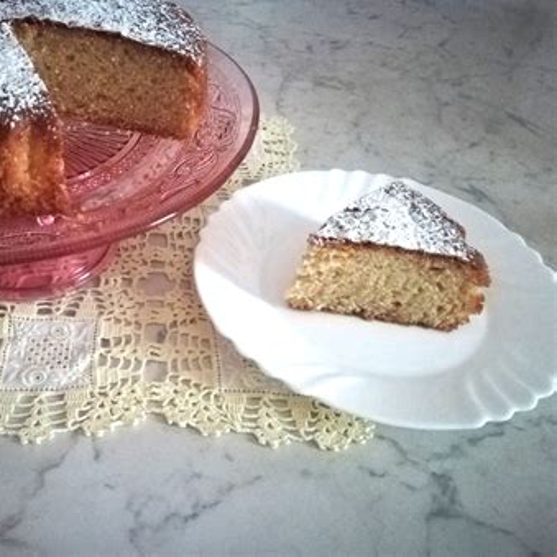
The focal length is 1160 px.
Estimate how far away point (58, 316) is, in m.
0.673
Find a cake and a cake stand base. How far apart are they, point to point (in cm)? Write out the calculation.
Cake: pixel (391, 263), depth ≈ 64.8 cm
Cake stand base: pixel (32, 276), depth ≈ 69.4 cm
Gap across the image ≈ 20.6 cm
Depth gap = 69.4 - 64.8 = 4.6 cm
Total distance = sqrt(gap across the image^2 + depth gap^2) = sqrt(20.6^2 + 4.6^2) = 21.1 cm
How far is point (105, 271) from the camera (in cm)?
70.3
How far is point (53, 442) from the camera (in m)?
0.607
